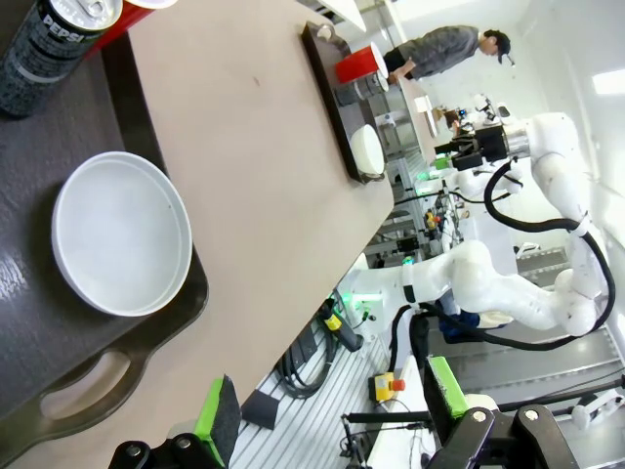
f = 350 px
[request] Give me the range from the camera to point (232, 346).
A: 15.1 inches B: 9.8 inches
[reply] A
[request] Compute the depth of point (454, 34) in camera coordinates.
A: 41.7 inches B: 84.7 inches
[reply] B
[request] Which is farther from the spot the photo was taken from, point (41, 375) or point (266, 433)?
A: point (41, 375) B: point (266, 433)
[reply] B
